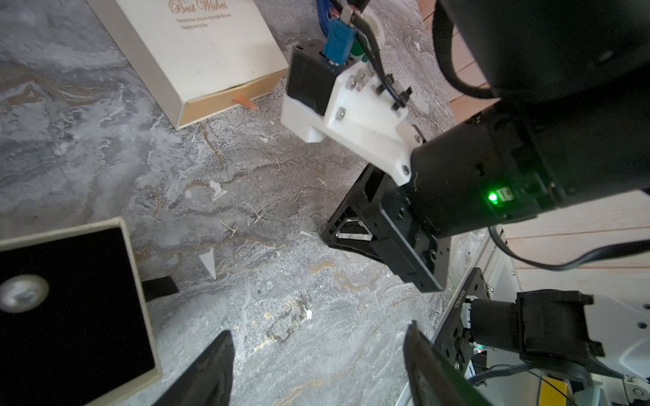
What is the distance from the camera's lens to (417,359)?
8.1 centimetres

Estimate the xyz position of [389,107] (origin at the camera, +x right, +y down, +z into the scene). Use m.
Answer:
(0.040, -0.053, 0.129)

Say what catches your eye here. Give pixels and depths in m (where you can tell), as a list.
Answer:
- black-lined drawer (78,317): 0.101 m
- pearl earring (22,293)

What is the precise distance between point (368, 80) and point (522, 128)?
0.074 m

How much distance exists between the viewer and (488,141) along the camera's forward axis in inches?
4.12

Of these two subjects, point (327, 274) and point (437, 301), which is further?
point (437, 301)

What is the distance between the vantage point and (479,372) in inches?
14.25

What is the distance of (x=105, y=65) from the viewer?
13.9 centimetres

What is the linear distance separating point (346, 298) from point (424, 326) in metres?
0.143

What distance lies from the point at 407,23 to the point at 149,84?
0.449 m

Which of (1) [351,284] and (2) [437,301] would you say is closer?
(1) [351,284]

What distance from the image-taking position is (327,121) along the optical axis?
129mm

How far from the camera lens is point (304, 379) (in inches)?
7.23

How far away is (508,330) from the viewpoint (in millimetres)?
307

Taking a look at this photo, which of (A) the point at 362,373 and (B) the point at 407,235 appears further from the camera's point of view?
(A) the point at 362,373

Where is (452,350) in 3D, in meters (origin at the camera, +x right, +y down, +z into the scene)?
(0.184, 0.184, 0.313)

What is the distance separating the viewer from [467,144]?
111 millimetres

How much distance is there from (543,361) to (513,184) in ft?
1.017
